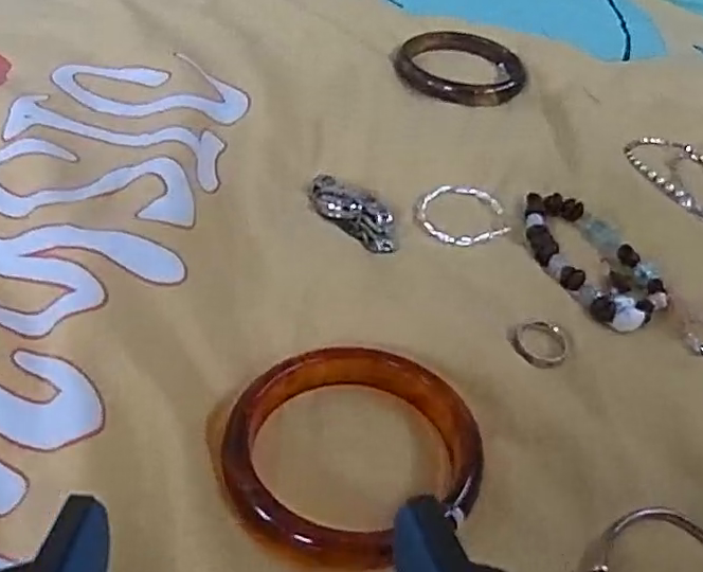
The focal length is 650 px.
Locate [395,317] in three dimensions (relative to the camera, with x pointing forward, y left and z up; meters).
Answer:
(0.227, -0.015, -0.011)

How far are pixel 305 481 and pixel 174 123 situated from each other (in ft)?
0.598

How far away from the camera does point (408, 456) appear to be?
0.187m

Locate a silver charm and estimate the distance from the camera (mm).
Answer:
[353, 214], 267 mm

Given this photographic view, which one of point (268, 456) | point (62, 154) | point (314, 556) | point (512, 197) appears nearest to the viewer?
point (314, 556)

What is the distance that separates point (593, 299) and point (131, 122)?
215 millimetres

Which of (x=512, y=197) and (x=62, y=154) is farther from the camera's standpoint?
(x=512, y=197)

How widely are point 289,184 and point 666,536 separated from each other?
0.199 m

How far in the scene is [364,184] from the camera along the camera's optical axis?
28.4cm

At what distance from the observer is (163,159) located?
26.1 centimetres

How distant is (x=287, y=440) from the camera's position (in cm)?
18.3

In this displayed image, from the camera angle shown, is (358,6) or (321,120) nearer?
(321,120)

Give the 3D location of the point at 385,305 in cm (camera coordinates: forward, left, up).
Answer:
(23.0, -1.2, -0.7)

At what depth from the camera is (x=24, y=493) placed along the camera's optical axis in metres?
0.154

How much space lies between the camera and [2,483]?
15.5cm

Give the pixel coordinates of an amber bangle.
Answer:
(353, 458)

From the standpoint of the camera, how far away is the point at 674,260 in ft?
0.905

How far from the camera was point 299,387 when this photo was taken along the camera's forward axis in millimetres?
197

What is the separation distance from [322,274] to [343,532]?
0.102 m
